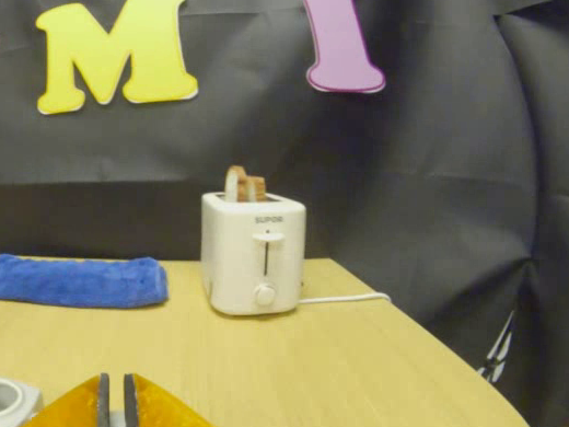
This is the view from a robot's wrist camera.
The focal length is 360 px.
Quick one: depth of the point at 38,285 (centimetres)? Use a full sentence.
In this image, the depth of the point at 38,285 is roughly 42.9 centimetres.

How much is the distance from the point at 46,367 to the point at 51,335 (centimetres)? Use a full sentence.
In the real scene, the point at 46,367 and the point at 51,335 are separated by 7.7 centimetres, point to point.

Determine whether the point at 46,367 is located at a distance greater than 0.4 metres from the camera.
no

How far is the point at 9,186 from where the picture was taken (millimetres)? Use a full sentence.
The point at 9,186 sits 575 millimetres from the camera.

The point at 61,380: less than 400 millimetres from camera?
yes

